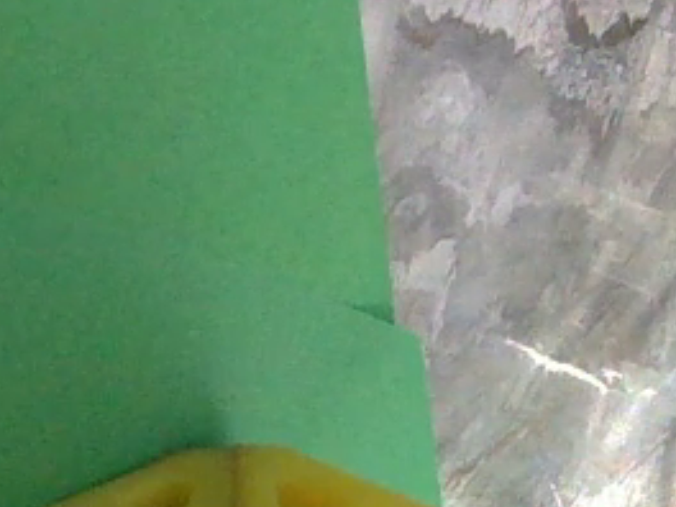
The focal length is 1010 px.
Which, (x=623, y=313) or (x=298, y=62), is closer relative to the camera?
(x=298, y=62)

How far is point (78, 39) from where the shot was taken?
0.061 metres

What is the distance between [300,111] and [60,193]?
0.088ft

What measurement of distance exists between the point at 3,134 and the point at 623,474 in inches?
10.60

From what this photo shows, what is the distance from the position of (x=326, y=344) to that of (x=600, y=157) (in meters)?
0.085

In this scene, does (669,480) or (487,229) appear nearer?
(487,229)

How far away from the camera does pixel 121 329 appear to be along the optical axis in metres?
0.073

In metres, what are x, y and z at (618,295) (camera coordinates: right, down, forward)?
(0.057, 0.008, 0.216)

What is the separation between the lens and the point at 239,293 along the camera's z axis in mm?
86

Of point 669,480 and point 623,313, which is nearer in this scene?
point 623,313

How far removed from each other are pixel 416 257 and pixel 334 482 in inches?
1.66

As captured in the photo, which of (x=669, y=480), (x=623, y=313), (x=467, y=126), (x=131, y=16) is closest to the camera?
(x=131, y=16)

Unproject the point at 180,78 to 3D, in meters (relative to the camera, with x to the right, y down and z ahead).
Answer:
(-0.011, -0.012, 0.070)

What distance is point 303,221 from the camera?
0.092 metres

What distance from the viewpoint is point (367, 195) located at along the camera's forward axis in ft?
0.329

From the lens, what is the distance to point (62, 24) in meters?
0.059

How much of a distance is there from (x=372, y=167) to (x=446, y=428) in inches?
2.63

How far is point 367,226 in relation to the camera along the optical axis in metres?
0.103

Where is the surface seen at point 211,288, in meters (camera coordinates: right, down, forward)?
(-0.010, 0.003, 0.082)

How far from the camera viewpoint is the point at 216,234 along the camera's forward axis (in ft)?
0.267

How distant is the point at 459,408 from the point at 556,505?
9.6cm

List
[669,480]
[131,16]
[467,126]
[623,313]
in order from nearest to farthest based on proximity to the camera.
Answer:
[131,16] < [467,126] < [623,313] < [669,480]

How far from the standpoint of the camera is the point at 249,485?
0.083 m
